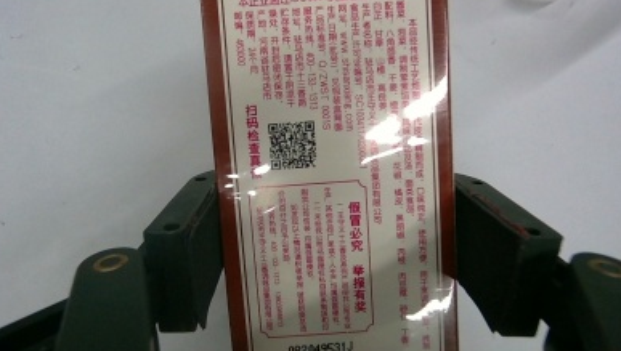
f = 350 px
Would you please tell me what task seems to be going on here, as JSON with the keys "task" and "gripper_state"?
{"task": "grasping or picking up a printed package", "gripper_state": "jaws on either side of the package"}
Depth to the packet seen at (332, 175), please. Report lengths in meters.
approx. 0.076 metres
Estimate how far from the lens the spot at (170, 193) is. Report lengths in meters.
approx. 0.144 metres
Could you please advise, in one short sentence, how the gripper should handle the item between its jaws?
Hold it by its sides with gentle, even pressure so it isn't crushed.
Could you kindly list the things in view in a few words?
Printed package, black gripper jaws, white surface.
